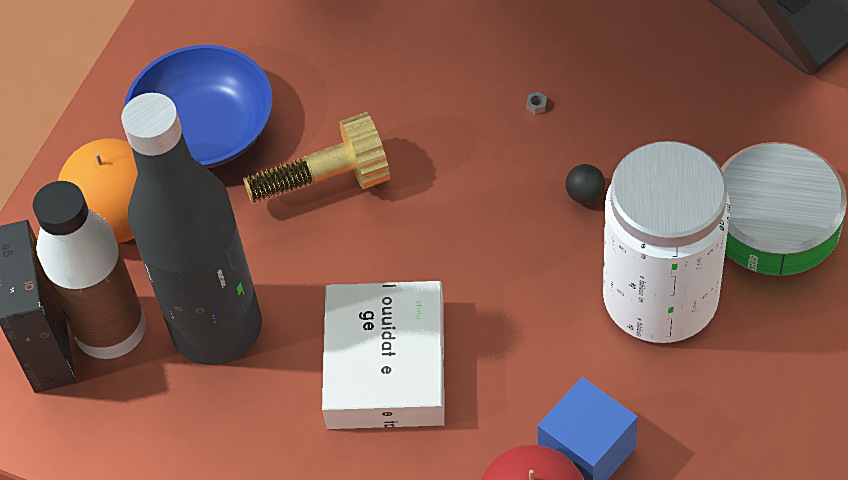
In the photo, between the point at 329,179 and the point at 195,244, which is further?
the point at 329,179

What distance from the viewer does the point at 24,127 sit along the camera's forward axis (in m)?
2.440

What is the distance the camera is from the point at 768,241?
1209 millimetres

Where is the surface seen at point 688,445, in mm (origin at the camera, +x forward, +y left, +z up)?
(1176, -161, -125)

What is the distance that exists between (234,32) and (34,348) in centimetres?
30.4

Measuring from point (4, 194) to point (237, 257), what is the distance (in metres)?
1.297

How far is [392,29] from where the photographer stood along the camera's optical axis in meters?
1.362

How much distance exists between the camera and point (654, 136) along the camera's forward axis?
1299 mm

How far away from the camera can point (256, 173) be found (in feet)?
4.279

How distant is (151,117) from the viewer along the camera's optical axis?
1.047 meters

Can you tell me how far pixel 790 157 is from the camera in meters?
1.241

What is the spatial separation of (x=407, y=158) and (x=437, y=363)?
0.176 meters

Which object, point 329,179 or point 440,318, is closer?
point 440,318

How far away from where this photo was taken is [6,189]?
2391mm

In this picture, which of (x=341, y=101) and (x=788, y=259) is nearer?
(x=788, y=259)

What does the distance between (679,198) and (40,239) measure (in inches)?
14.87

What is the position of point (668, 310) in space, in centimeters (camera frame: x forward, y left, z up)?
(117.4, -14.9, -4.3)
